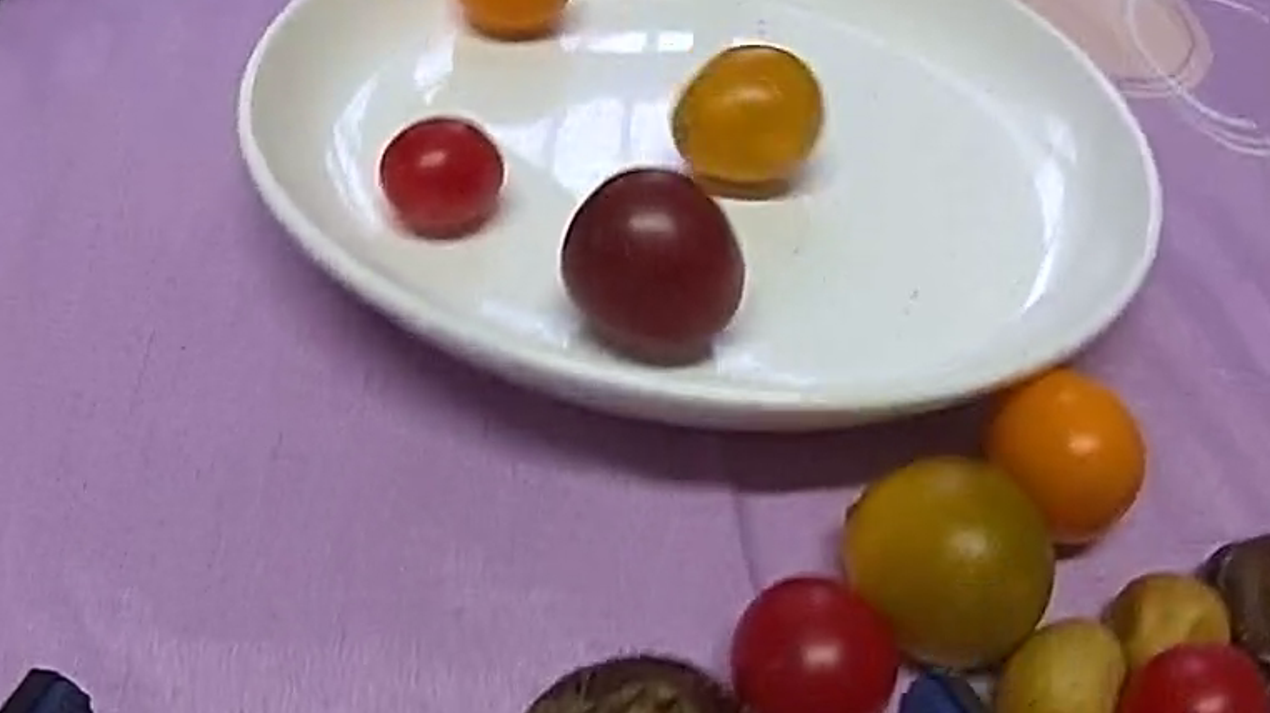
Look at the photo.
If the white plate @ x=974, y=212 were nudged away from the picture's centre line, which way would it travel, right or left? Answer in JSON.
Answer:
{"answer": "right"}
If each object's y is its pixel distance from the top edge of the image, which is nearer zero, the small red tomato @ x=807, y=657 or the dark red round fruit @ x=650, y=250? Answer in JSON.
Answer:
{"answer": "the dark red round fruit"}
